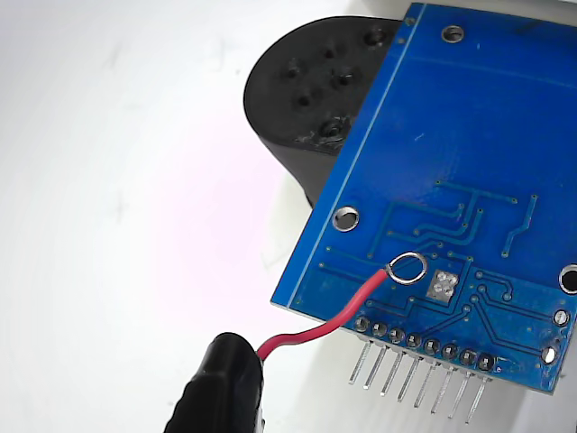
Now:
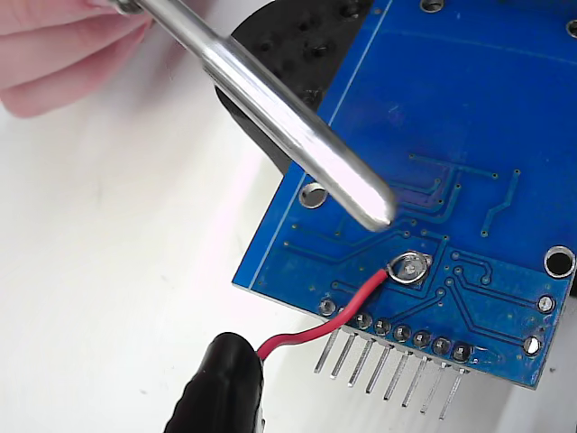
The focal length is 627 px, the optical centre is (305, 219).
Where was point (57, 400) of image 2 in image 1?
[85, 412]
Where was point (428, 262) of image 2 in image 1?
[454, 281]
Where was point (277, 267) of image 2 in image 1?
[313, 286]
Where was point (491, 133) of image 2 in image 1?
[510, 160]
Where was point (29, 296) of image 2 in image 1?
[54, 310]
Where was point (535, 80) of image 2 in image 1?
[550, 109]
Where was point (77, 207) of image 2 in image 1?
[100, 222]
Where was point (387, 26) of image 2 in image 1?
[410, 55]
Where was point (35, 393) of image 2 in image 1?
[63, 405]
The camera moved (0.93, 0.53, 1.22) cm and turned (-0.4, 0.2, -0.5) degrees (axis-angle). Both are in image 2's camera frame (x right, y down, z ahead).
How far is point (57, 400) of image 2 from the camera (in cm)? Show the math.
In image 1: (85, 412)
Lens distortion: too large to triangulate
Estimated depth ≈ 27.0 cm
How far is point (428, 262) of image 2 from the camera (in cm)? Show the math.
In image 1: (454, 281)
Lens distortion: too large to triangulate
Estimated depth ≈ 15.3 cm
